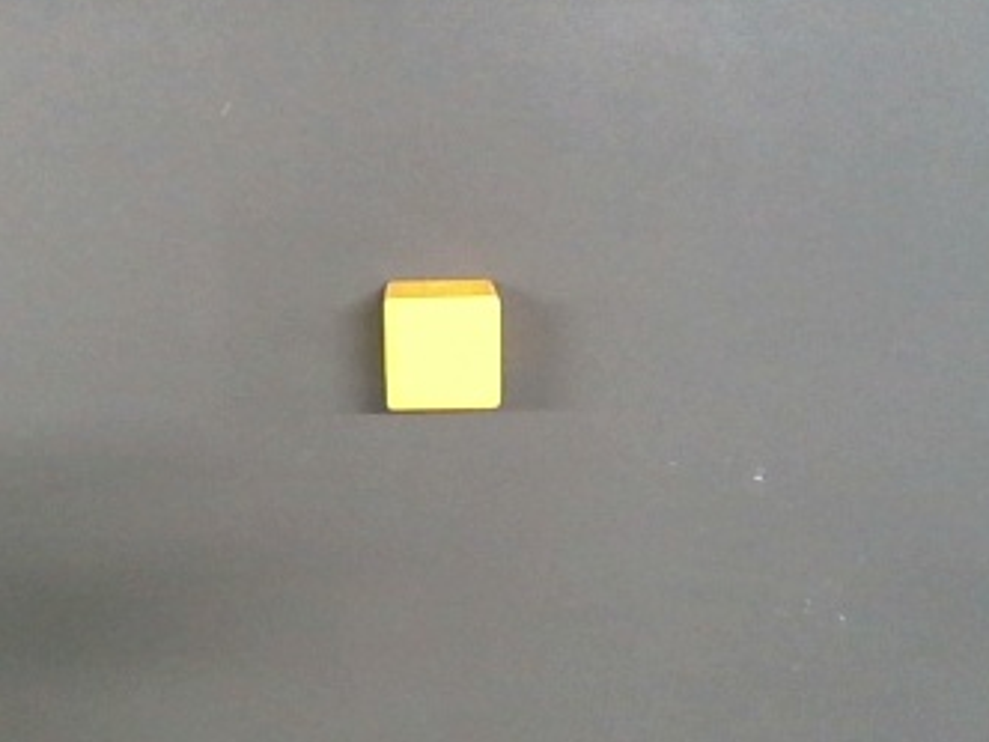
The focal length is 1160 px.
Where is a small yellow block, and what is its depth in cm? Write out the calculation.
Location: (439, 323)
Edges: (443, 281), (443, 409)
Size in pixels = 409 − 281 = 128 px
Real size ≈ 5.7 cm
Distance from the camera = focal length × real size ÷ size in pixels = 1160 × 5.7 ÷ 128 = 51.7 cm
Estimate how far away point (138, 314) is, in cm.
55.8
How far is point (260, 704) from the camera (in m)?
0.602
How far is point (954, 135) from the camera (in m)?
0.520
